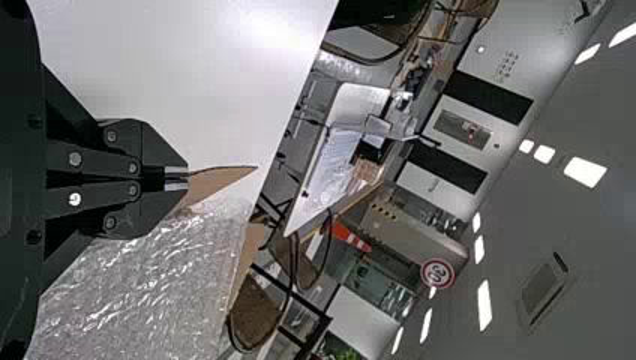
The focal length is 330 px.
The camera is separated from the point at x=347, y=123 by 46.8in.
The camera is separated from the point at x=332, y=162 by 48.1in.
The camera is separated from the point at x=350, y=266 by 338.1in.
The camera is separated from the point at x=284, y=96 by 19.6in.
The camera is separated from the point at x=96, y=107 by 10.4in.
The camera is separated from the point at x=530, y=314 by 139.5in.
